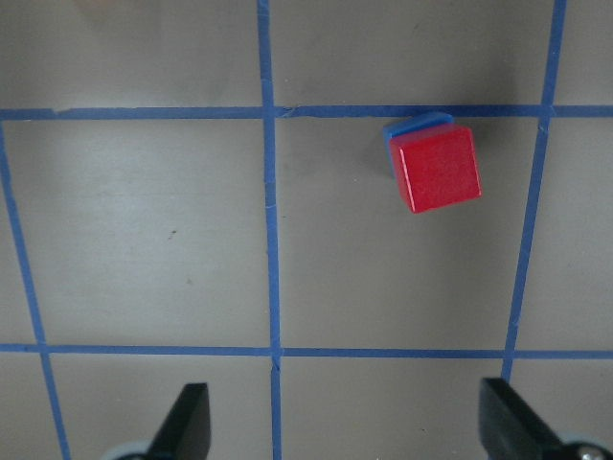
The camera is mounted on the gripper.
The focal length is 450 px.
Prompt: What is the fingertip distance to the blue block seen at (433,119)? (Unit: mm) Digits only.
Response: 246

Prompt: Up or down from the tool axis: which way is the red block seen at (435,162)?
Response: up

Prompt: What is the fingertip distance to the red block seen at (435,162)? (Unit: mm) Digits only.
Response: 191

